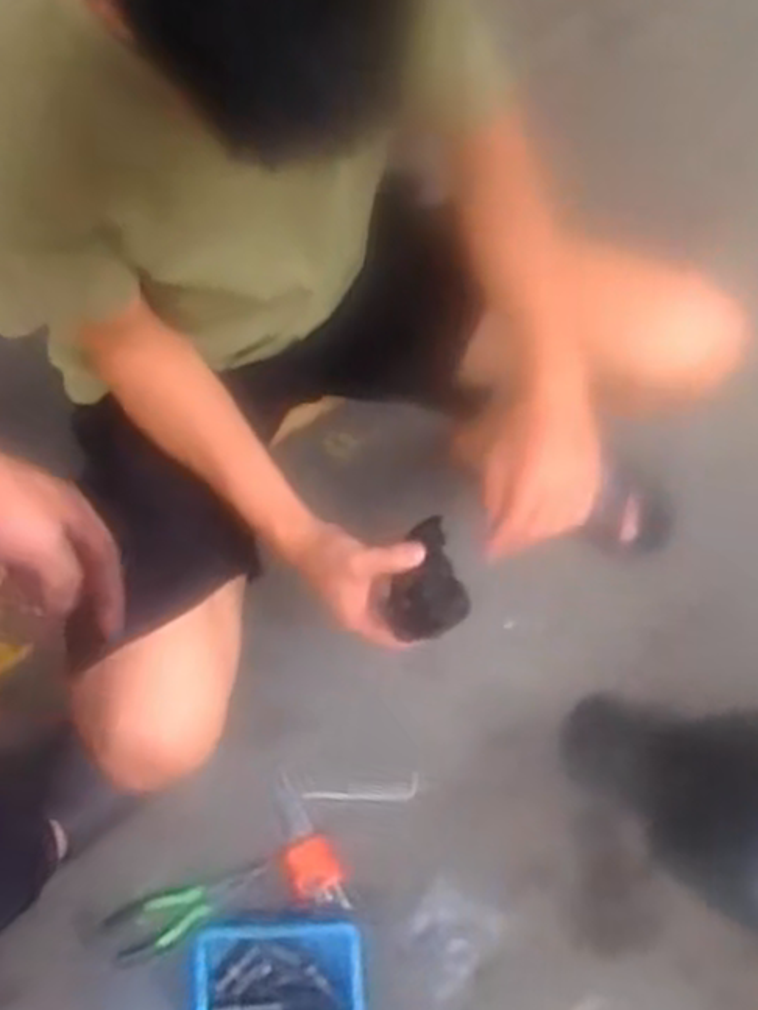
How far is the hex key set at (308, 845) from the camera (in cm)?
131.6
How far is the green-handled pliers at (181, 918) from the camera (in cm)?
126.6
